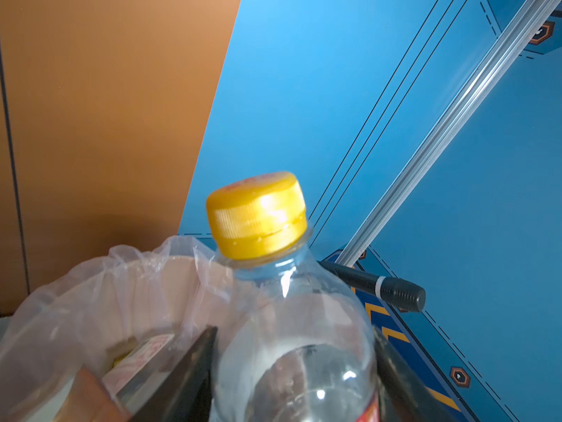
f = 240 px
### how far away is the point at (218, 95) from the bag-lined bin @ (110, 278)
(Unit: inches) Roughly is fine. Digits only.
10

### how about the bag-lined bin @ (110, 278), is it farther than 20 in from the camera
no

### Could you estimate how far the point at (218, 95) is from the camera? (Unit: inches) Roughly is fine. Digits only.
14

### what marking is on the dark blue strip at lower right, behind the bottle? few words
yellow-orange angled stripes

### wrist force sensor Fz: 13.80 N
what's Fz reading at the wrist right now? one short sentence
Fz at the wrist reads 13.80 N.

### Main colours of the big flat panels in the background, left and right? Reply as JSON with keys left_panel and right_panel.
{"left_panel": "orange-brown", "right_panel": "blue"}

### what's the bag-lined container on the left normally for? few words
collecting trash

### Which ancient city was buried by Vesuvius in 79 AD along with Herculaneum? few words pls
Pompeii

### From this vantage point, how far off is the point at (166, 287)? (Unit: inches) Roughly is fine. Digits only.
11

